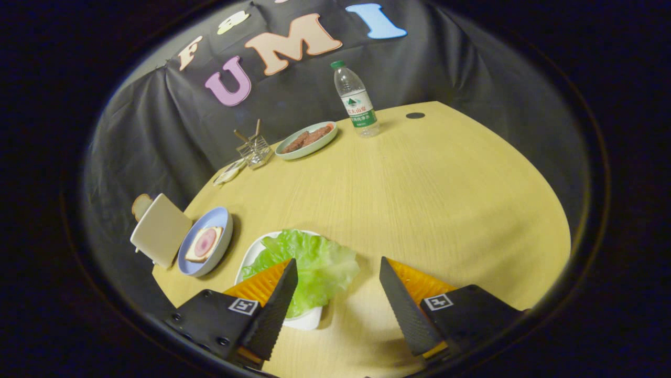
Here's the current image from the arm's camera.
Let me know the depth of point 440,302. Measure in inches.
about 2.4 inches
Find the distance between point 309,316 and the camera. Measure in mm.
about 135 millimetres
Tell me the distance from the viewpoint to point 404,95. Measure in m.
about 0.540 metres
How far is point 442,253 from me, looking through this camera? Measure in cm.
about 14.6 centimetres
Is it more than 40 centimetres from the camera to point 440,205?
no
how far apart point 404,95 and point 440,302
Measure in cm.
about 73.6 centimetres
